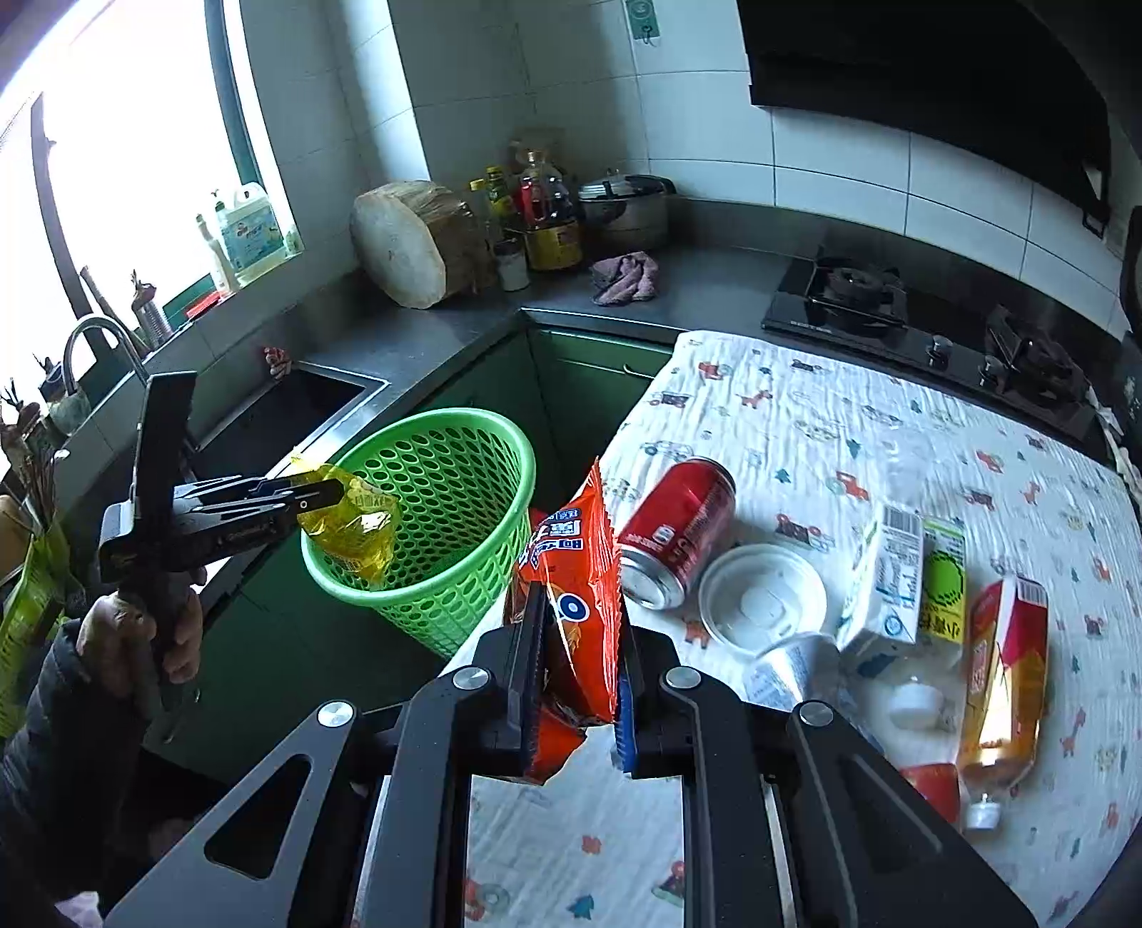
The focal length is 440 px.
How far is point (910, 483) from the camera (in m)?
0.343
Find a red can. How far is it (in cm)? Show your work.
Location: (679, 536)
Opposite edges: (637, 507), (712, 555)
Size in the image = sqrt((712 - 637)**2 + (555 - 507)**2) = 89 px
Real size ~ 6.3 cm
Depth = focal length * real size / size in the image = 440 * 6.3 / 89 = 31.1 cm
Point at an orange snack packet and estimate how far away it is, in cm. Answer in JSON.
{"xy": [572, 557], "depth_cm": 12.5}
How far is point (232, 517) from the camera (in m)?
0.182
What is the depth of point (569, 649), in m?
0.100
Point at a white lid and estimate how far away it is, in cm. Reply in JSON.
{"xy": [761, 600], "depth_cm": 29.7}
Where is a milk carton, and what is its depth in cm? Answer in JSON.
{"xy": [886, 572], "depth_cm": 22.8}
